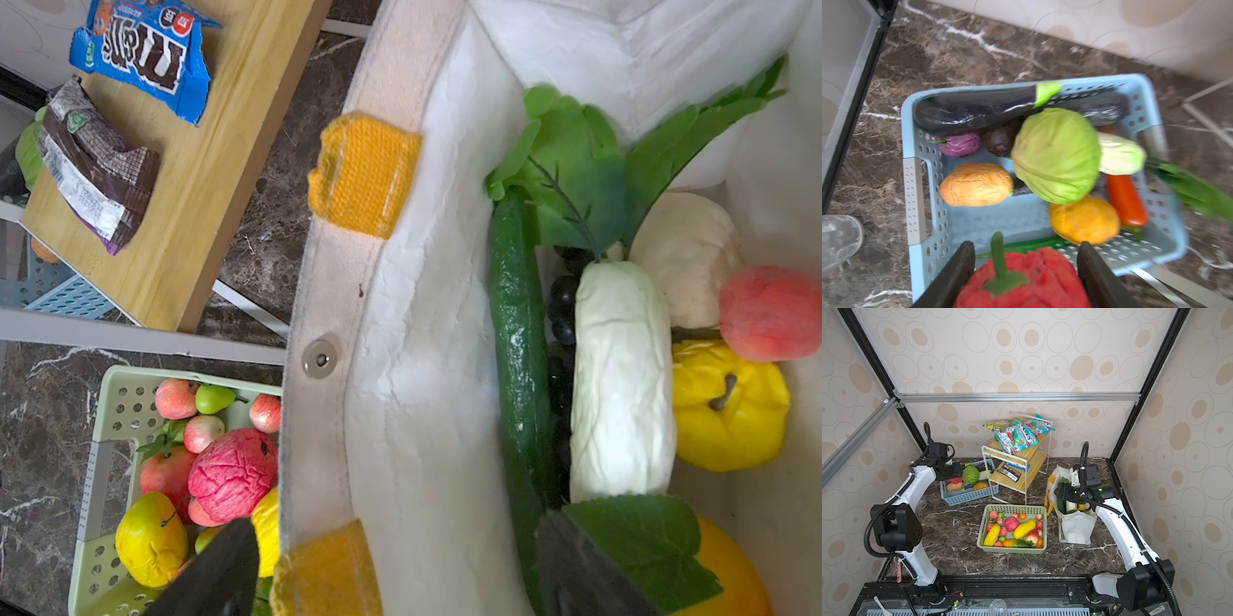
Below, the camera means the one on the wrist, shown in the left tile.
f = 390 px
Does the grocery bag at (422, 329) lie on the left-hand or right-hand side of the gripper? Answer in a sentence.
From the hand's current position, the grocery bag at (422, 329) is to the right.
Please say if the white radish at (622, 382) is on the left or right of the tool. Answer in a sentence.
Horizontally, the white radish at (622, 382) is offset from the gripper to the right.
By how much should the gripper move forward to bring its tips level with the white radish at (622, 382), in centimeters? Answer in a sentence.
Along the gripper's pointing direction, the white radish at (622, 382) lies ahead of the fingertips by 7.4 centimeters.
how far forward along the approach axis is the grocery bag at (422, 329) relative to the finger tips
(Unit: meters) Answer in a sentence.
The along-axis distance from the fingertips to the grocery bag at (422, 329) works out to 0.101 meters.
